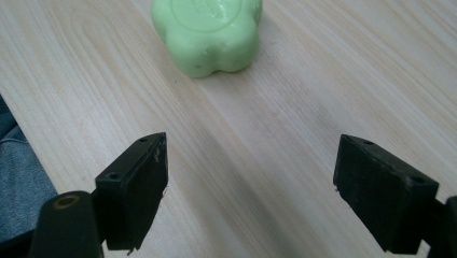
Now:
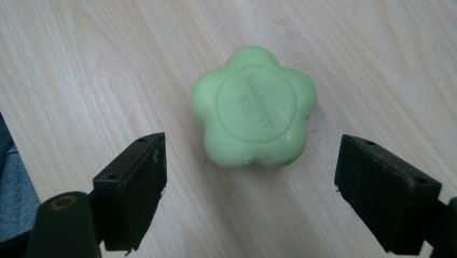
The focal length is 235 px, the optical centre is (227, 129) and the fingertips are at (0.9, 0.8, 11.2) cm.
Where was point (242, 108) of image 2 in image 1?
[194, 6]
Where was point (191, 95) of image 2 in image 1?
[151, 11]
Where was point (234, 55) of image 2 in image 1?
out of view
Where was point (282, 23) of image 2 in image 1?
out of view
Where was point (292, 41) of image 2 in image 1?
out of view
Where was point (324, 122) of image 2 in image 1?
[280, 34]
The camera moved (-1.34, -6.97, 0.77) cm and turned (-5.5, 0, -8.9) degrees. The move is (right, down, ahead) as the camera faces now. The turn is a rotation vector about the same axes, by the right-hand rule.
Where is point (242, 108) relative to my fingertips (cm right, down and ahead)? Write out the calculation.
In image 1: (194, 6)
Lens distortion: small
Without the rotation = (194, 6) rotated by (5.5, 0, 8.9) degrees = (214, -28)
Disparity in y = -28 - 108 = -136 px
Pixels from centre = -28 - 129 = -157 px
Depth = (focal length * move down - pixels from centre * move ahead) / disparity = (235 * (-6.97) - (-157) * 0.77) / (-136) = (-1637.95 - (-120.89)) / (-136) = -1517.06 / (-136) = 11.2 cm
Right of the camera = (x - centre x) * depth / focal length = (242 - 227) * 11.2 / 235 = 0.7 cm
Down from the camera = (y - centre y) * depth / focal length = (108 - 129) * 11.2 / 235 = -1.0 cm
Offset = (right, down, depth) - fingertips = (0.7, -1.0, 11.2) - (0.9, 0.8, 11.2) = (-0.2, -1.8, 0.0) cm
Between the fingers? maybe
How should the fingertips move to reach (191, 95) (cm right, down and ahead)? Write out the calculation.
In image 1: (151, 11)
Lens distortion: small
Without the rotation = (151, 11) rotated by (5.5, 0, 8.9) degrees = (169, -30)
Disparity in y = -30 - 95 = -125 px
Pixels from centre = -30 - 129 = -159 px
Depth = (focal length * move down - pixels from centre * move ahead) / disparity = (235 * (-6.97) - (-159) * 0.77) / (-125) = (-1637.95 - (-122.43)) / (-125) = -1515.52 / (-125) = 12.1 cm
Right of the camera = (x - centre x) * depth / focal length = (191 - 227) * 12.1 / 235 = -1.9 cm
Down from the camera = (y - centre y) * depth / focal length = (95 - 129) * 12.1 / 235 = -1.8 cm
Offset = (right, down, depth) - fingertips = (-1.9, -1.8, 12.1) - (0.9, 0.8, 11.2) = (-2.8, -2.6, 0.9) cm
Between the fingers? no
